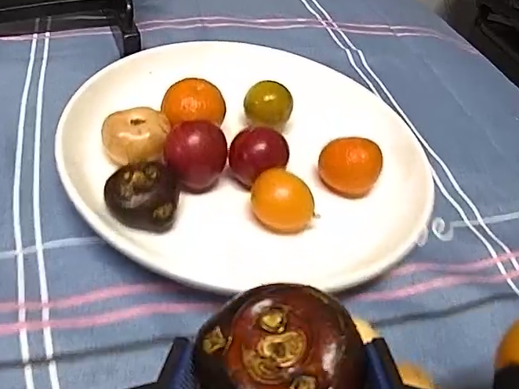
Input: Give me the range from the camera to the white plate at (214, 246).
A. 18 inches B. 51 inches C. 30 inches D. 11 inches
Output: D.
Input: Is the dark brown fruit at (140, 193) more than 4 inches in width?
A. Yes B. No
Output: B.
